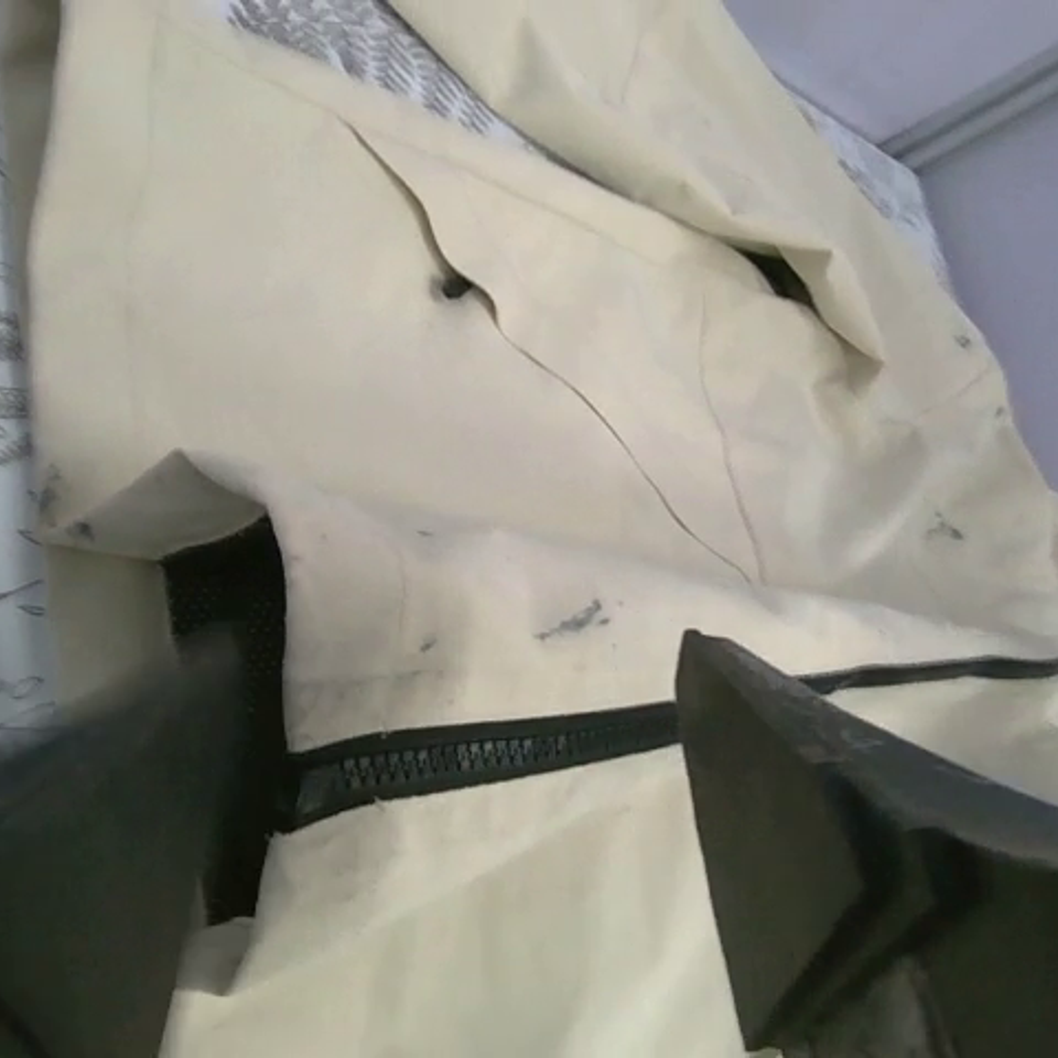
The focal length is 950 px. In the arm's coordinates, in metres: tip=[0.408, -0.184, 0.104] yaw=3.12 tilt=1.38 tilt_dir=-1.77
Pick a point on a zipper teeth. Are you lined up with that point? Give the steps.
Zipper teeth: pixel (490, 754)
Going straight down, the gripper lands at: (375, 690)
Error right in the image ≈ 0.028 m
Error up in the image ≈ -0.006 m
Image right, in the arm's axes = (cos(yaw), sin(yaw)) = (cos(3.12), sin(3.12)) = (-1.000, 0.022)
Image up, in the arm's axes = (-sin(yaw), cos(yaw)) = (-0.022, -1.000)
Move = error right * image right + error up * image up = 0.028 * (-1.000, 0.022) + (-0.006) * (-0.022, -1.000) = (-0.028, 0.007) m
New position = tip + move = (0.408, -0.184) + (-0.028, 0.007) = (0.380, -0.177) m
Distance to move = sqrt((-0.028)^2 + 0.007^2) = 0.029 m
Lined up (within 0.02 m)? 0.029 >= 0.02, so no
